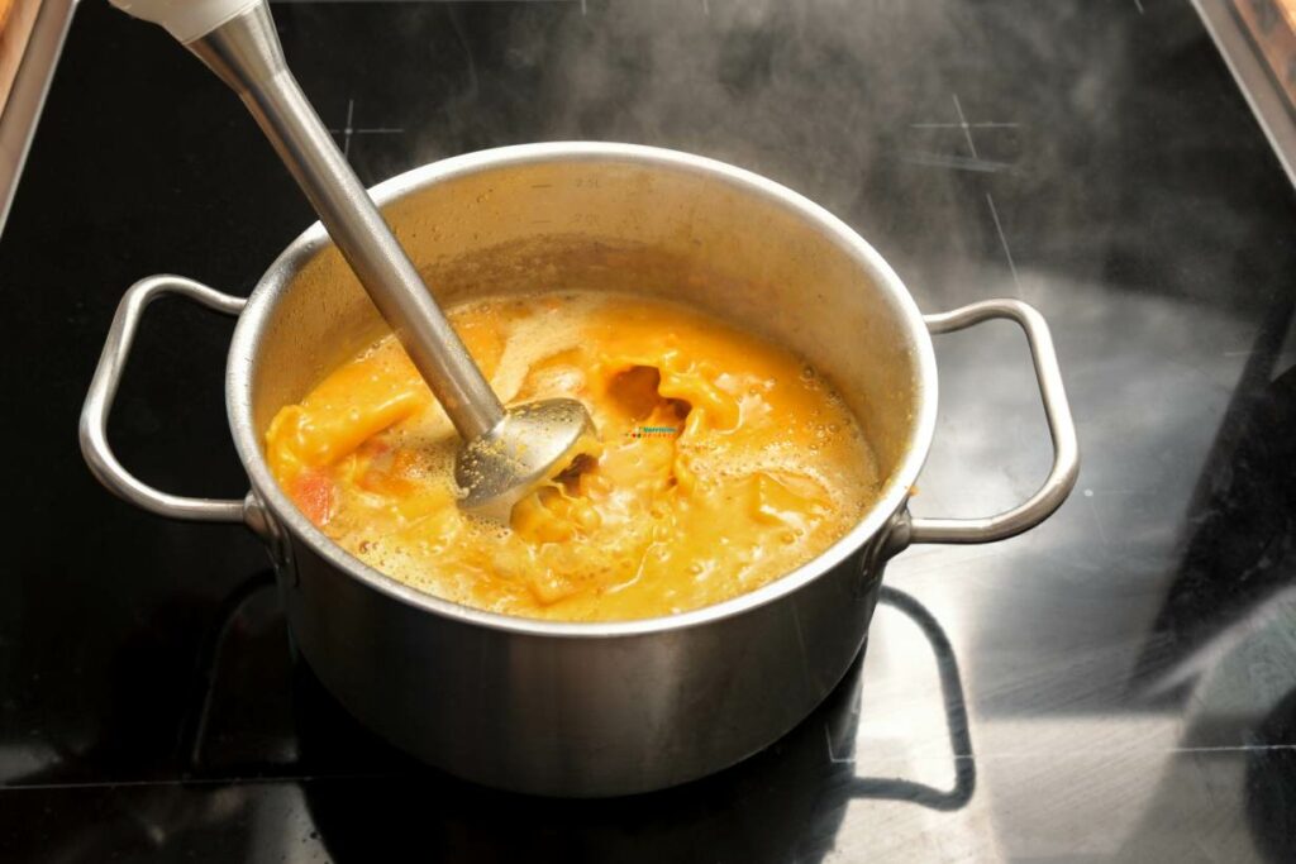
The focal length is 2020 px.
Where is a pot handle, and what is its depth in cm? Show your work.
Pixel: (108, 392)
Edges: (144, 278), (147, 509)
Size in the image = sqrt((147 - 144)^2 + (509 - 278)^2) = 231 px
Actual size ≈ 7.8 cm
Distance = focal length * actual size / size in the image = 2020 * 7.8 / 231 = 68.2 cm
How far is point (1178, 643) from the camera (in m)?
0.80
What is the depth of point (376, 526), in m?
0.76
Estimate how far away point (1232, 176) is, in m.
0.99
